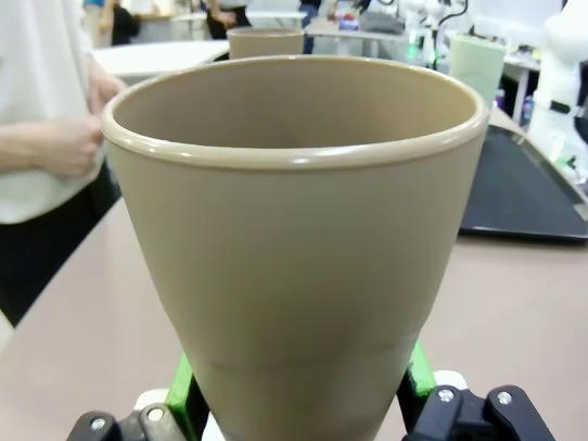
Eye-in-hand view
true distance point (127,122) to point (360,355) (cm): 7
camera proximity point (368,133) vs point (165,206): point (165,206)
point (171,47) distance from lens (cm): 145
